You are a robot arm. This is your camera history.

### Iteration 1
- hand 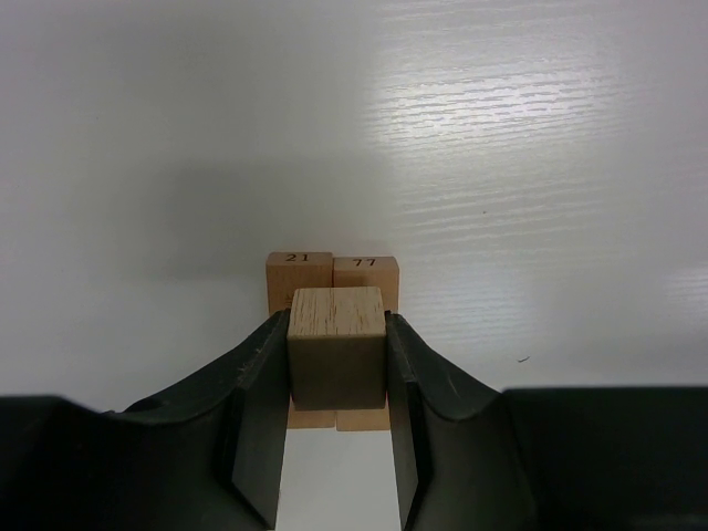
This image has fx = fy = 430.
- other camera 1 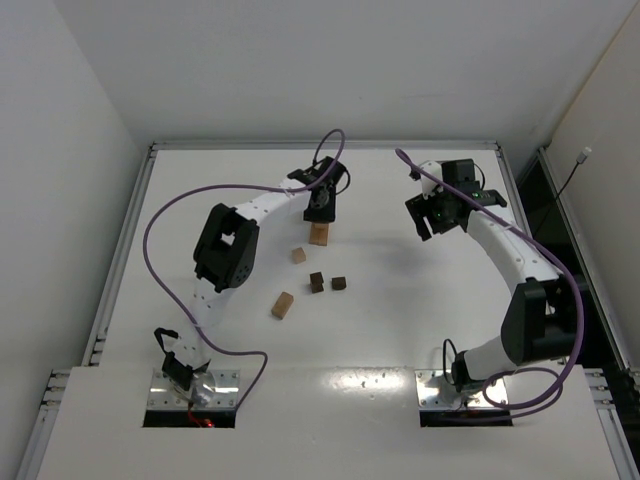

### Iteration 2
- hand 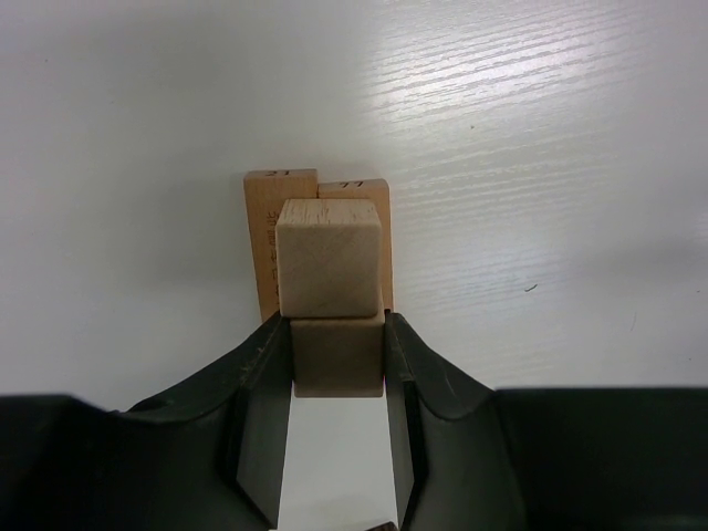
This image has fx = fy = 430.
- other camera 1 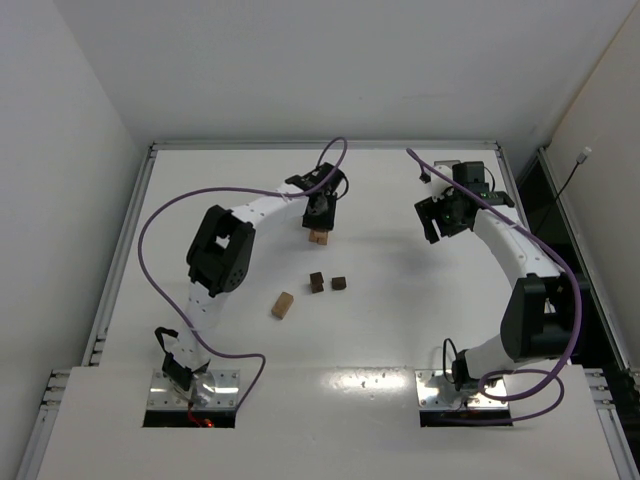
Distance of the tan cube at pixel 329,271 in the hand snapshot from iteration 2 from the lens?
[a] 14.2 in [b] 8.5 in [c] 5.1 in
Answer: [c] 5.1 in
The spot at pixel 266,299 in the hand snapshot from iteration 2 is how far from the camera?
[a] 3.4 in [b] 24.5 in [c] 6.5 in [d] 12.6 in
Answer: [c] 6.5 in
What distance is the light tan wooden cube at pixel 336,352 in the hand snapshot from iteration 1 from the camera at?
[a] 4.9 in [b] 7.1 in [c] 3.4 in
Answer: [a] 4.9 in
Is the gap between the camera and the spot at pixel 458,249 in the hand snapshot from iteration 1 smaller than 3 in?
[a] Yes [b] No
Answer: [b] No
